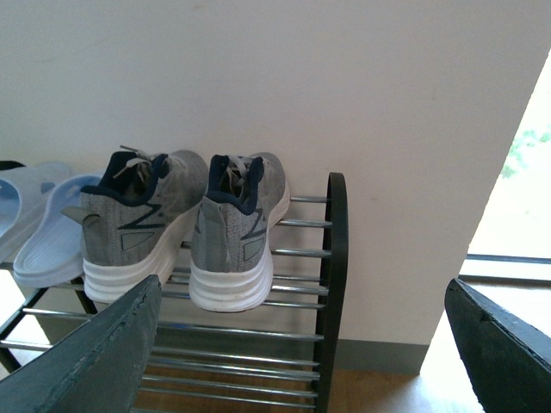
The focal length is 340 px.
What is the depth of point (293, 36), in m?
0.46
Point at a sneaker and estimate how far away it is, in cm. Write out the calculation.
Position in the image: (234, 266)
Endpoints: (197, 222), (268, 238)
Size in pixels = √((268 − 197)² + (238 − 222)²) = 73 px
Real size ≈ 7.1 cm
Depth = focal length × real size ÷ size in pixels = 340 × 7.1 ÷ 73 = 33.1 cm
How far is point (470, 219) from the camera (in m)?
0.58
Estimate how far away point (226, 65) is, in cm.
48.5
